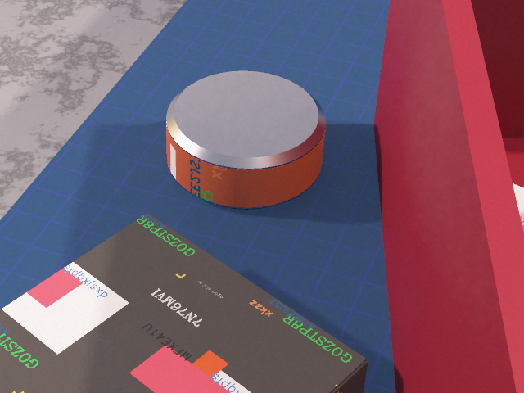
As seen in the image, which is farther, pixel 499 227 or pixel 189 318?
pixel 189 318

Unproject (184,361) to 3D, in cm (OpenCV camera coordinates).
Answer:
(-3.2, 6.9, 44.9)

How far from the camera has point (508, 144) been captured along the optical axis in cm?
61.3

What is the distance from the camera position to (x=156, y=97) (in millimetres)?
639

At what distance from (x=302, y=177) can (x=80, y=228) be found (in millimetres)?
117

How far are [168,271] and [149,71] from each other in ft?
0.67

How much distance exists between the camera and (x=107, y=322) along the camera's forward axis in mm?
463

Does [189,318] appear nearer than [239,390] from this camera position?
No

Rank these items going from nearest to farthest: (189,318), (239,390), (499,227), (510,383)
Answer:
(510,383) < (499,227) < (239,390) < (189,318)

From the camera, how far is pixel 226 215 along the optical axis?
0.56 meters

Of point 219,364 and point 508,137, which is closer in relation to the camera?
point 219,364

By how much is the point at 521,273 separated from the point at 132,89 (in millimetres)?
388

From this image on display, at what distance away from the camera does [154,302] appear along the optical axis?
47.3cm

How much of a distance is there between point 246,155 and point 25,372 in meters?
0.17

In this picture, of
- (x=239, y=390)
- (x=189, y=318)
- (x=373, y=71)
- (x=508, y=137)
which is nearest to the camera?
(x=239, y=390)

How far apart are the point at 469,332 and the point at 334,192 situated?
26.1cm

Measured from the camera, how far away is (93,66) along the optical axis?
182.9 centimetres

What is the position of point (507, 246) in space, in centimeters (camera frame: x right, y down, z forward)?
(6.9, 1.4, 30.3)

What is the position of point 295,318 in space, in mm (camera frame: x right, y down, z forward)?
(15, 53, 469)

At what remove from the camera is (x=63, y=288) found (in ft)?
1.57

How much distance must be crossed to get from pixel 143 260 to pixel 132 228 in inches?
0.90

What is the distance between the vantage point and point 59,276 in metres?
0.48

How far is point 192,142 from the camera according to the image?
0.55m
